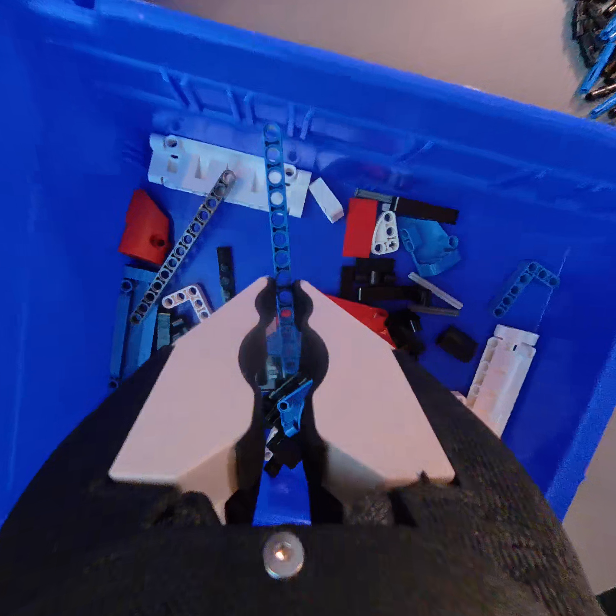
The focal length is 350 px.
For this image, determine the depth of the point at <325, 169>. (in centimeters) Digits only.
18.8
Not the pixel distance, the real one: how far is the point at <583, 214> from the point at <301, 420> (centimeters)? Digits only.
18.2
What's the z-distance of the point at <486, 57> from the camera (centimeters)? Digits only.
20.4
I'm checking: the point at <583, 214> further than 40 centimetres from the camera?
No
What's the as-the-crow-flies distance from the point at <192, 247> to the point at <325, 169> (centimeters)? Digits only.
8.7
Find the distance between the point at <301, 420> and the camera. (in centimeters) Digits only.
21.8
